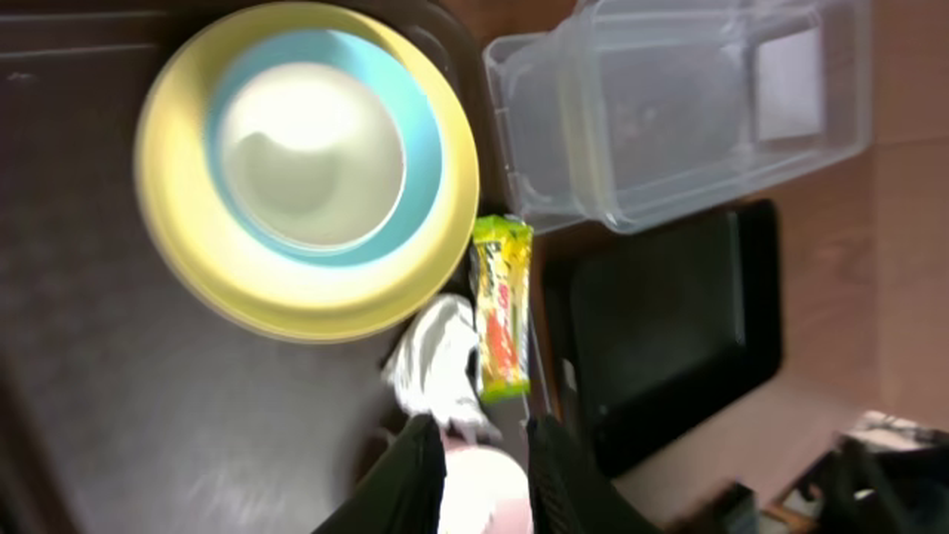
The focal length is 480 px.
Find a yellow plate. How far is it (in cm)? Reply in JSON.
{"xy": [298, 301], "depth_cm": 28.2}
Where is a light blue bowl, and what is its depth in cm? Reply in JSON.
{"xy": [334, 49], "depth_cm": 26.8}
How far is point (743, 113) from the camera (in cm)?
47.2
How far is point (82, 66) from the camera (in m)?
0.23
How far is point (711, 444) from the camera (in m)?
0.52
